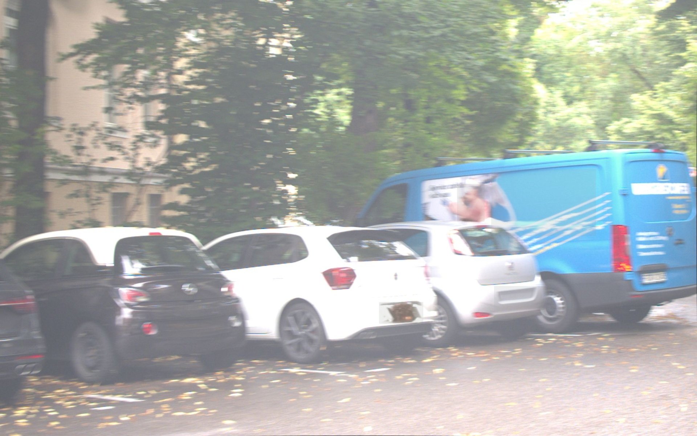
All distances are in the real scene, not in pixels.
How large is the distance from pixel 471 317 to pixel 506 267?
0.73m

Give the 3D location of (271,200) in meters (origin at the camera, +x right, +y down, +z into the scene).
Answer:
(-1.07, -0.19, 17.81)

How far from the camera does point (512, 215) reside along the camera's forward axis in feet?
53.6

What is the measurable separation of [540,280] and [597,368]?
2603 millimetres

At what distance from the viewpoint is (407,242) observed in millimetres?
13724

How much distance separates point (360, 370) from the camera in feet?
40.1

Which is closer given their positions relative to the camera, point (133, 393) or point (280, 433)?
point (280, 433)

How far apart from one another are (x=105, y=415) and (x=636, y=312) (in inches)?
379

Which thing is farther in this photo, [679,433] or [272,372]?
[272,372]

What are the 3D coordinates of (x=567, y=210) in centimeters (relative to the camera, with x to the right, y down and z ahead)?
(281, -4, 1577)

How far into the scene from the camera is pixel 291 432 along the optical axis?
8.67 meters

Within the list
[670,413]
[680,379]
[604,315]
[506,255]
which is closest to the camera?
[670,413]

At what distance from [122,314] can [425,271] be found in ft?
11.7

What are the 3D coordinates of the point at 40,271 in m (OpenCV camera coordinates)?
(-2.36, 0.44, 9.61)

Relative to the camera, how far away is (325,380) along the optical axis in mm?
11409

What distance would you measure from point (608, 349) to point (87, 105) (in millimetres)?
14292

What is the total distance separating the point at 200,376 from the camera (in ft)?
39.7

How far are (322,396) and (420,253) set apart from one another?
3.69m

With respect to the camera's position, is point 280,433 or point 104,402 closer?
point 280,433

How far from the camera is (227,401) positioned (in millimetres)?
10155

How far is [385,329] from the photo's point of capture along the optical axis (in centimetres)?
1272

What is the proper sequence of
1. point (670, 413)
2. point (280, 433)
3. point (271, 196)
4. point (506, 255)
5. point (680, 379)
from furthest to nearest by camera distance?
point (271, 196) > point (506, 255) > point (680, 379) > point (670, 413) > point (280, 433)

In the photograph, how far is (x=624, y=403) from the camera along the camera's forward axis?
9980mm
